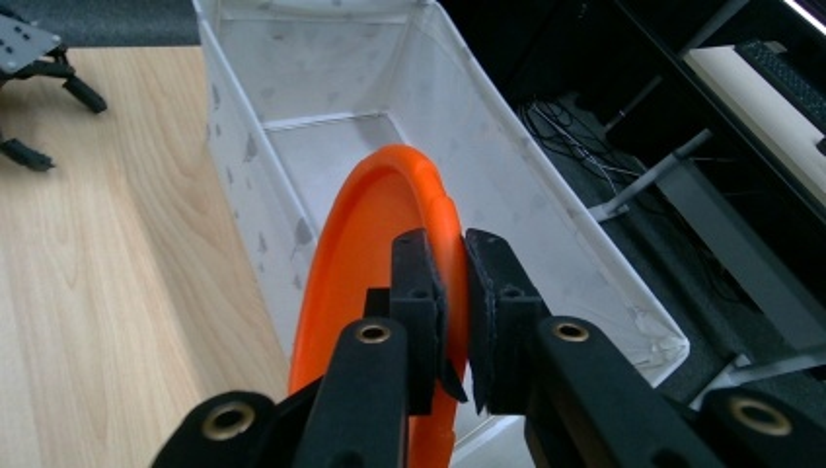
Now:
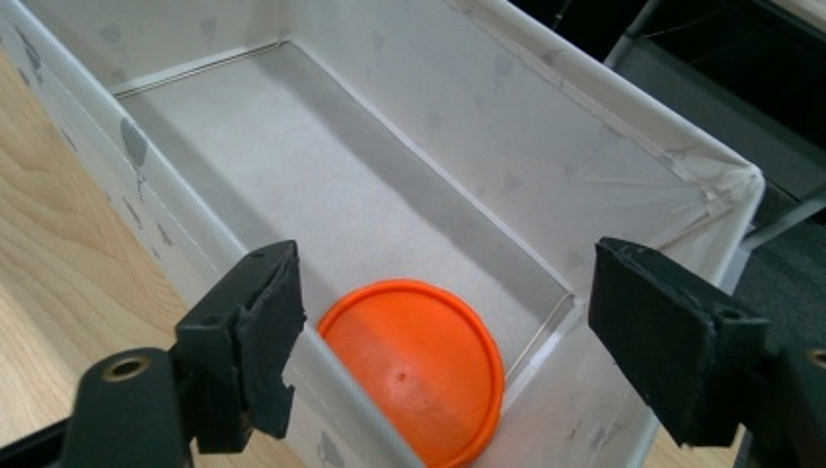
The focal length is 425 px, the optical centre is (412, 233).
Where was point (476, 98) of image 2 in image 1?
[514, 215]
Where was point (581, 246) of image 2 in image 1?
hidden
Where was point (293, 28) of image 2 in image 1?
[392, 106]
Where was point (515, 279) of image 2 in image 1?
hidden
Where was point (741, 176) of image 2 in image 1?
[676, 343]
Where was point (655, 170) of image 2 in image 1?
[624, 316]
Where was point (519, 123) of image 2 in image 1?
[539, 245]
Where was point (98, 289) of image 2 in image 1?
[211, 277]
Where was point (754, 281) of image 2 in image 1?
hidden
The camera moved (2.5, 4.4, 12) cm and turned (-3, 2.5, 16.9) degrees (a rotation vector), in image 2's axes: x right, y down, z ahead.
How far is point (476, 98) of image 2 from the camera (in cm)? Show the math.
Same point in image 1: (514, 215)
Lens distortion: small
Corrected for the turn = (514, 215) rotated by (3, -2.5, -16.9) degrees = (483, 167)
Disparity in y = 167 - 98 = 69 px
Pixels from centre = 167 - 233 = -66 px
Depth = (focal length * move down - pixels from centre * move ahead) / disparity = (425 * 4.4 - (-66) * 12) / 69 = (1870 - (-792)) / 69 = 2662 / 69 = 38.6 cm
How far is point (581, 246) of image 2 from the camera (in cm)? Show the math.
Same point in image 1: hidden, so can't triangulate
Depth by eye ≈ 38.0 cm
